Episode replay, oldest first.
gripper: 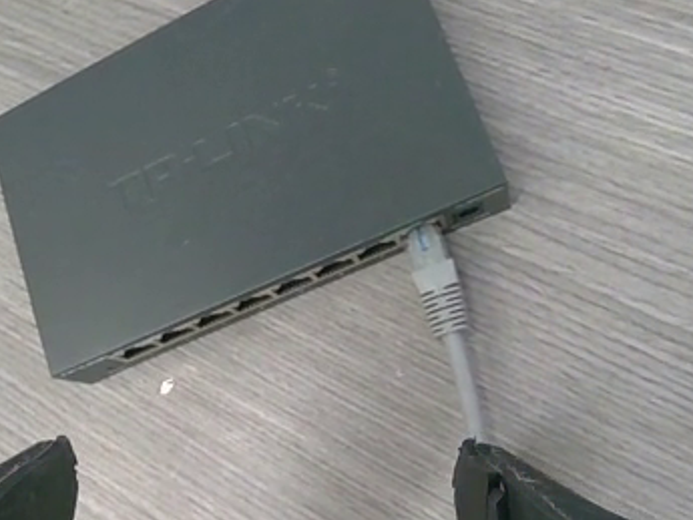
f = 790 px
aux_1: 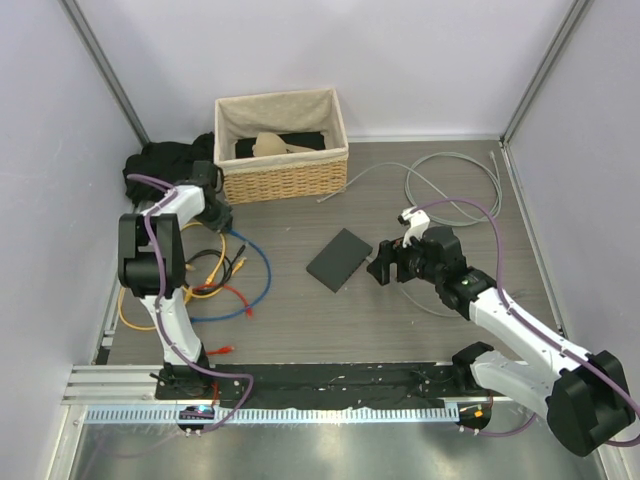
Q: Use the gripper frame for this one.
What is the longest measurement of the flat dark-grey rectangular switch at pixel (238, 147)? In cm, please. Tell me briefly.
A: It's 15.5cm long.
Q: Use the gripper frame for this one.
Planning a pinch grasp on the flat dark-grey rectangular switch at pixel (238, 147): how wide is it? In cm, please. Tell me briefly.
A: Around 10.0cm, I'd say.
